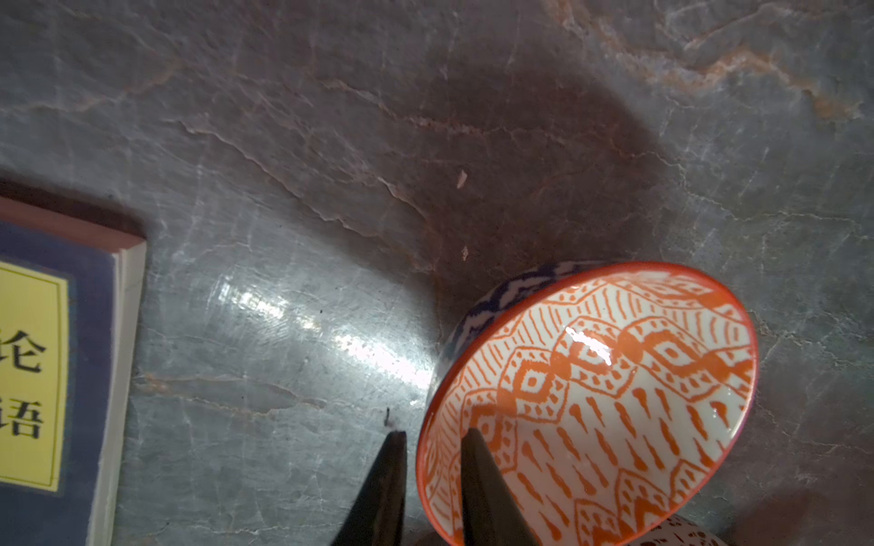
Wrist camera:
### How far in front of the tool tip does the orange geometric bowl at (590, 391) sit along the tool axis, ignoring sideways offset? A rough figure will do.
about 0.04 meters

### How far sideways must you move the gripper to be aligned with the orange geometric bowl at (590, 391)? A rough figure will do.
0.07 meters right

